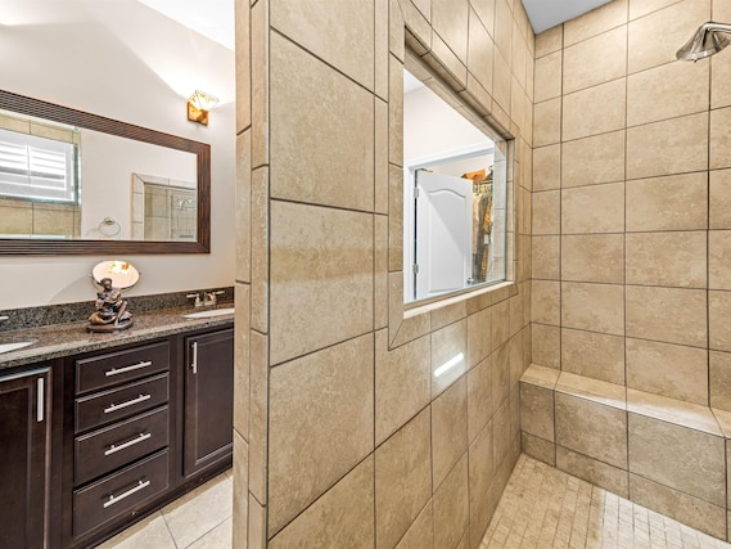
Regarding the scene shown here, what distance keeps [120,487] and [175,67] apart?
8.08ft

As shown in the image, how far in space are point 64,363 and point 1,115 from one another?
124cm

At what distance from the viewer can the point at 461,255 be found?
2.08 meters

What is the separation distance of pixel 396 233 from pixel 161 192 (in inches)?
74.3

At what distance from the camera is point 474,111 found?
1464mm

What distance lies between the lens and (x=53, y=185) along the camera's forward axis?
1.60m

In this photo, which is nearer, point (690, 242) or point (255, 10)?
point (255, 10)

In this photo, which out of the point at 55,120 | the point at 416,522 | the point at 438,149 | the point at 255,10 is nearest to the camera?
the point at 255,10

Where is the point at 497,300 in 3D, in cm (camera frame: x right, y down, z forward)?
(68, 13, 161)

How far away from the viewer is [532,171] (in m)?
2.19

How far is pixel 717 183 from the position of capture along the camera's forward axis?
162 cm

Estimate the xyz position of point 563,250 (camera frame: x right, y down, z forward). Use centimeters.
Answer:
(132, -16, 209)

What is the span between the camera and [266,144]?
1.75ft

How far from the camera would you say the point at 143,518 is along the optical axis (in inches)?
60.2

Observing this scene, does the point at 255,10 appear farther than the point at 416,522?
No

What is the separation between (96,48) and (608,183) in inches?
121

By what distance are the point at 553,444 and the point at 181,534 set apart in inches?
82.1

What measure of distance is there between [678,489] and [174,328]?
8.75 feet

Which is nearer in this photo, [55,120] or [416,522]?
[416,522]

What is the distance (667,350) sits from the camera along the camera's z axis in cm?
179

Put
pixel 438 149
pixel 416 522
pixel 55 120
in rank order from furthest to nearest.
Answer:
pixel 438 149 → pixel 55 120 → pixel 416 522

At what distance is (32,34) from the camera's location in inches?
59.9

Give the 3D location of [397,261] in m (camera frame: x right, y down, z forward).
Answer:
(0.09, -0.04, 0.86)
